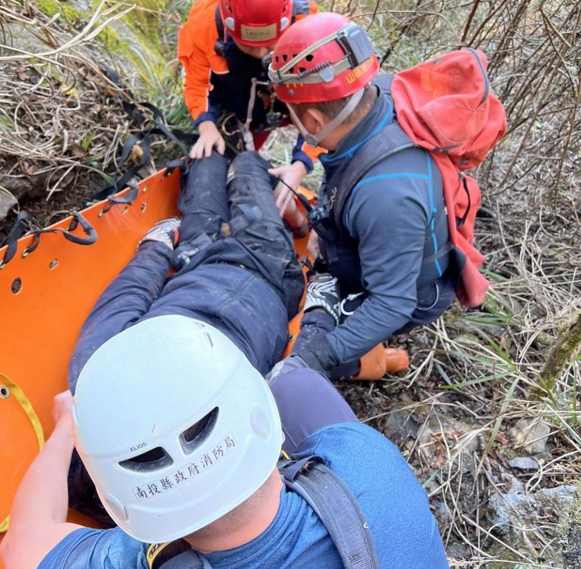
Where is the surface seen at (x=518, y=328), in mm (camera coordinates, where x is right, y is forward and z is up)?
(1230, 2650, -238)

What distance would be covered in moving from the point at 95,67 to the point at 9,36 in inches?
20.0

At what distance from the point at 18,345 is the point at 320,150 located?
220 cm

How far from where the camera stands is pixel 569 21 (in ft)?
8.54

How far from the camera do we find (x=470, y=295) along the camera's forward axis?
229 centimetres

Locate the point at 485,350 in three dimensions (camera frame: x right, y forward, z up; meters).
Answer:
(1.00, 2.53, -0.34)

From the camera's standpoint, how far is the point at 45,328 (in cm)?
205

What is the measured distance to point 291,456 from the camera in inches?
49.2

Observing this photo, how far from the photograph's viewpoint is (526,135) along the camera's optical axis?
9.06 ft

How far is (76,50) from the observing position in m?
2.68

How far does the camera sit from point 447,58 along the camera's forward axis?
6.48 feet

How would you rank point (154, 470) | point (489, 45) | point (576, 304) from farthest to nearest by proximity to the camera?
point (489, 45) → point (576, 304) → point (154, 470)

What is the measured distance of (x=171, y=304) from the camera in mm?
2171

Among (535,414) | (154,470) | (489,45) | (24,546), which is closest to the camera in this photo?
(154,470)

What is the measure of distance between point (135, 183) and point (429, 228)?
1494mm

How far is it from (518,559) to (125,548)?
52.7 inches

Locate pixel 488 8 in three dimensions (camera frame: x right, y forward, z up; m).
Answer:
(1.29, 3.18, 1.79)

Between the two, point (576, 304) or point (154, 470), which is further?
point (576, 304)

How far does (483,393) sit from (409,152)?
126 centimetres

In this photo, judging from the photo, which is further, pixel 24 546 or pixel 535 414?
pixel 535 414

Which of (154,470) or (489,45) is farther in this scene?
(489,45)

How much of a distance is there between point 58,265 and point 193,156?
43.0 inches

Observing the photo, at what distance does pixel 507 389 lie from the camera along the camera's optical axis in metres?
2.36
